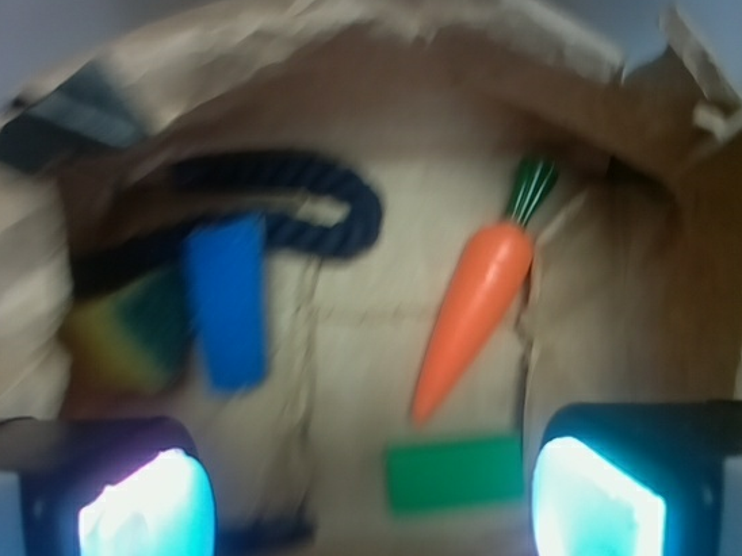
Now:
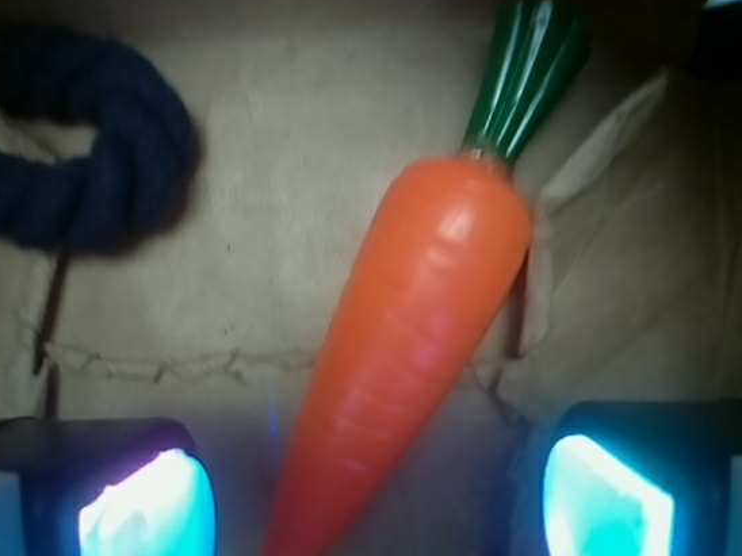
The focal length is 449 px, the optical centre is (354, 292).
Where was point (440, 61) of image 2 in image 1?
[491, 176]
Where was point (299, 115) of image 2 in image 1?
[428, 200]
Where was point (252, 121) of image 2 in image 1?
[406, 202]
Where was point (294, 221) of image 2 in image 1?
[425, 248]
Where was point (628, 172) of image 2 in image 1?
[576, 227]
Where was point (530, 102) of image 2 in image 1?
[533, 200]
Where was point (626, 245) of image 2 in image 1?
[575, 260]
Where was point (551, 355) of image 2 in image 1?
[541, 309]
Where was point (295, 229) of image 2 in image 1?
[425, 251]
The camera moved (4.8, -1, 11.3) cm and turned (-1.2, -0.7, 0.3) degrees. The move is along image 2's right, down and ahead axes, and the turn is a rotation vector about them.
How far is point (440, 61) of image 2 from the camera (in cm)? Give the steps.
Match in image 1: (491, 176)
Lens distortion: small
Without the rotation = (491, 176) rotated by (1.2, 0.7, -0.3) degrees = (497, 165)
Parallax in y = 165 - 61 = 104 px
Pixels from centre = 165 - 292 = -127 px
Depth = (focal length × move down - pixels from centre × move ahead) / parallax = (449 × (-1) - (-127) × 11.3) / 104 = (-449 - (-1435.1)) / 104 = 986.1 / 104 = 9.5 cm
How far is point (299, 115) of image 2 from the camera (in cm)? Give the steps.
Match in image 1: (428, 200)
Lens distortion: small
Without the rotation = (428, 200) rotated by (1.2, 0.7, -0.3) degrees = (433, 190)
Parallax in x = 433 - 299 = 134 px
Pixels from centre = 433 - 354 = 79 px
Depth = (focal length × move right - pixels from centre × move ahead) / parallax = (449 × 4.8 - 79 × 11.3) / 134 = (2155.2 - 892.7) / 134 = 1262.5 / 134 = 9.4 cm
